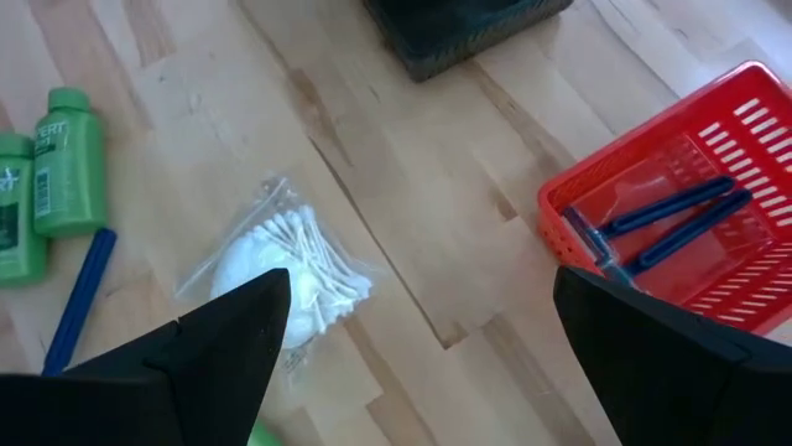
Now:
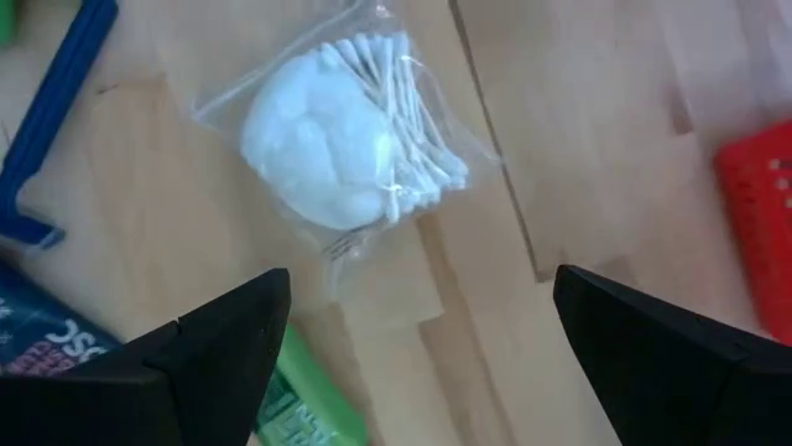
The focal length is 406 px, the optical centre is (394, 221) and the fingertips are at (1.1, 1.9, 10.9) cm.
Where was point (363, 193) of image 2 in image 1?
[298, 319]
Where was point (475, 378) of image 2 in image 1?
[420, 438]
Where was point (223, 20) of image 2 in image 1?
[187, 226]
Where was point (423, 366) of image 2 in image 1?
[378, 438]
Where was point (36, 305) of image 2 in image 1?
out of view
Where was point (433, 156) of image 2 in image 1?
[342, 280]
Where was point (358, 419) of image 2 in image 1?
out of view
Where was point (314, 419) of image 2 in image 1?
out of view
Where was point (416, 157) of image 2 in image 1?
[330, 285]
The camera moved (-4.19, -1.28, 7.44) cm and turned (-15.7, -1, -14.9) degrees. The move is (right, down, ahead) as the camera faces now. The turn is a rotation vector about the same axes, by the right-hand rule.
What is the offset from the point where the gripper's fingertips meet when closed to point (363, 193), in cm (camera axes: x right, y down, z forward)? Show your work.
In image 1: (298, 319)
Lens distortion: small
Corrected for the turn = (298, 319) rotated by (15.7, 1, 14.9) degrees = (300, 181)
Parallax in x = 300 - 363 = -63 px
Pixels from centre = 300 - 394 = -94 px
Depth = (focal length × move right - pixels from centre × move ahead) / parallax = (406 × (-4.19) - (-94) × 7.44) / (-63) = (-1701.14 - (-699.36)) / (-63) = -1001.78 / (-63) = 15.9 cm
Right of the camera = (x - centre x) × depth / focal length = (363 - 394) × 15.9 / 406 = -1.2 cm
Down from the camera = (y - centre y) × depth / focal length = (193 - 221) × 15.9 / 406 = -1.1 cm
From the fingertips = (right, down, depth) - fingertips = (-1.2, -1.1, 15.9) - (1.1, 1.9, 10.9) = (-2.3, -3.0, 5.0) cm
Between the fingers? no
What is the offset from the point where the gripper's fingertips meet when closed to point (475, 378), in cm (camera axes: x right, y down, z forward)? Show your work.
In image 1: (420, 438)
Lens distortion: small
Corrected for the turn = (420, 438) rotated by (15.7, 1, 14.9) degrees = (387, 312)
Parallax in x = 387 - 475 = -88 px
Pixels from centre = 387 - 394 = -7 px
Depth = (focal length × move right - pixels from centre × move ahead) / parallax = (406 × (-4.19) - (-7) × 7.44) / (-88) = (-1701.14 - (-52.08)) / (-88) = -1649.06 / (-88) = 18.7 cm
Right of the camera = (x - centre x) × depth / focal length = (475 - 394) × 18.7 / 406 = 3.7 cm
Down from the camera = (y - centre y) × depth / focal length = (378 - 221) × 18.7 / 406 = 7.2 cm
From the fingertips = (right, down, depth) - fingertips = (3.7, 7.2, 18.7) - (1.1, 1.9, 10.9) = (2.6, 5.3, 7.8) cm
Between the fingers? no
